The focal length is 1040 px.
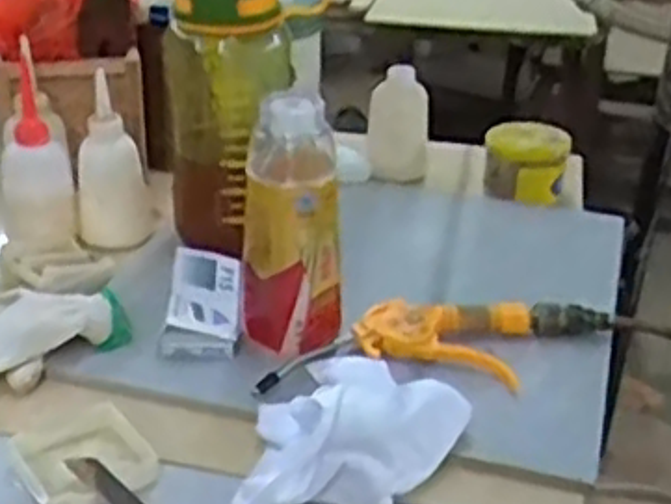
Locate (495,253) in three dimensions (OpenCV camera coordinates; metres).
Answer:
(0.150, 0.002, 0.990)

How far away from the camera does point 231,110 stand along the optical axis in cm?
85.0

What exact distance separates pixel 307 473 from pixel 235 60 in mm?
371

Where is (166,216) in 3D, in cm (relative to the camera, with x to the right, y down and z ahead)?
(-15.8, -3.3, 96.6)

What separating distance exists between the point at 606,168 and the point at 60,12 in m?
2.179

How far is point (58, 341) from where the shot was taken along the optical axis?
0.746 meters

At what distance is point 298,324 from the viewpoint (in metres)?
0.755

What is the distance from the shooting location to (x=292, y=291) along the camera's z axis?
75.6cm

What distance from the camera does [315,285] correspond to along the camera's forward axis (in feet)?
2.459

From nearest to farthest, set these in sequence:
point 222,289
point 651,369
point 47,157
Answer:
point 222,289 → point 47,157 → point 651,369

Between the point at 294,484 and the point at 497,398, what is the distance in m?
0.180

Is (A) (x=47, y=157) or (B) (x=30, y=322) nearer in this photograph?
(B) (x=30, y=322)

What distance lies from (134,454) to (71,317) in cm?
13.2

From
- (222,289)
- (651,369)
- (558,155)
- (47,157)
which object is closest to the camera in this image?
(222,289)

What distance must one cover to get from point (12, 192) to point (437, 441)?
46.1 cm

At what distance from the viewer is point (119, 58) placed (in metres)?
1.003

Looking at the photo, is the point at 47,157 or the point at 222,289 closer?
the point at 222,289

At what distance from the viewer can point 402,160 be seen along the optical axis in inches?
42.11

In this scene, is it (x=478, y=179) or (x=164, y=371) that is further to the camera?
(x=478, y=179)

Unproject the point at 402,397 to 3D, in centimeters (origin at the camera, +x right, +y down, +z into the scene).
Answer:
(4.2, 9.1, 65.2)

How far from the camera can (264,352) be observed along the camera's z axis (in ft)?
2.544

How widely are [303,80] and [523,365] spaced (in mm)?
442

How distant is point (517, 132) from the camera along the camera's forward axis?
1022mm
